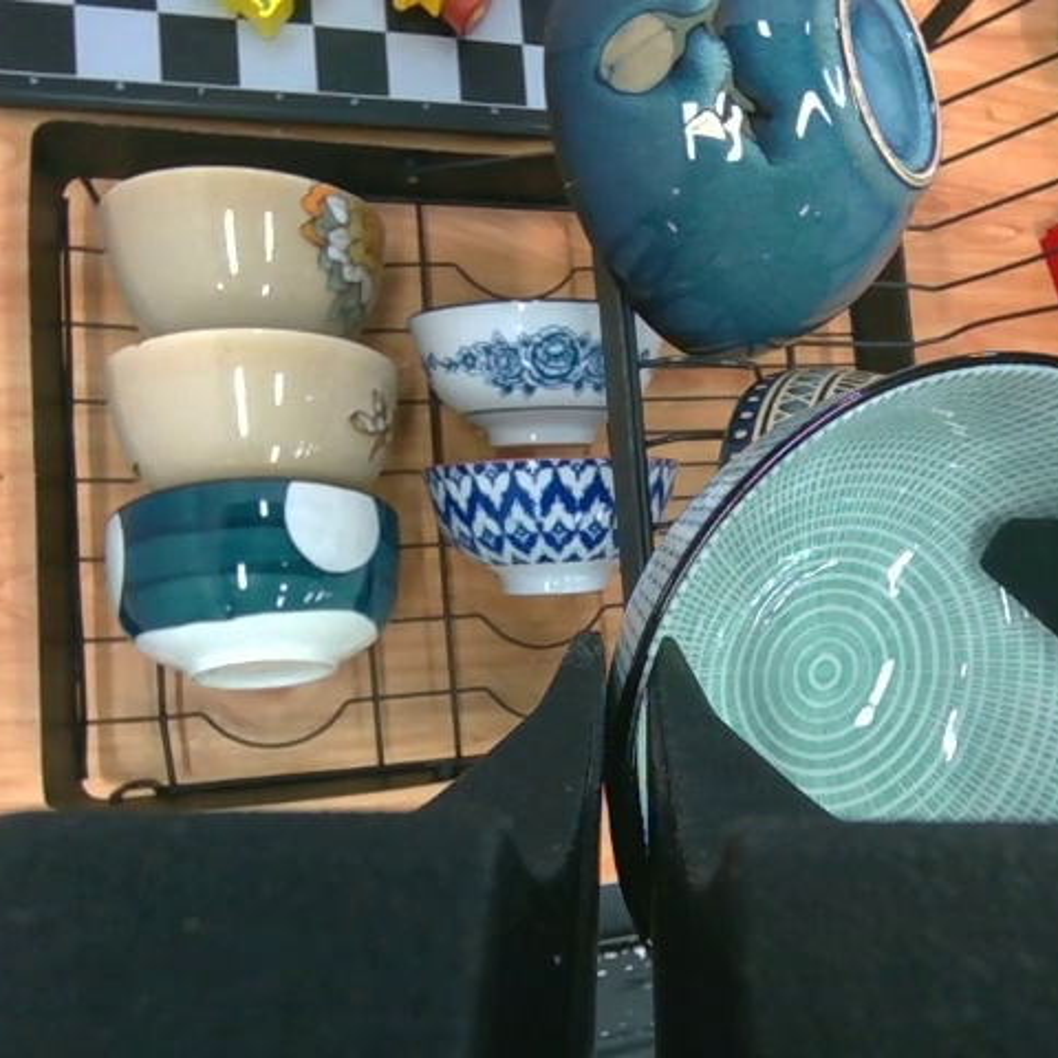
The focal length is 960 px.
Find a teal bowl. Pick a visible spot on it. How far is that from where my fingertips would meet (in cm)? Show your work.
Where the fingertips would meet: at (627, 657), depth: about 14.9 cm
Teal bowl: at (715, 155), depth: about 22.6 cm
Ahead = object depth - fingertip depth = 22.6 - 14.9 = 7.7 cm
Right of the fingertips: about 2.0 cm
Down from the fingertips: about -11.0 cm
Distance = sqrt(ahead^2 + right^2 + down^2) = sqrt(7.7^2 + 2.0^2 + (-11.0)^2) = 13.6 cm
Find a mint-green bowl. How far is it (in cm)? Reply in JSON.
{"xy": [849, 640], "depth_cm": 18.0}
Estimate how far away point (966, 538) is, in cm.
17.1
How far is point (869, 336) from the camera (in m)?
0.527
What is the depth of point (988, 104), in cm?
61.9
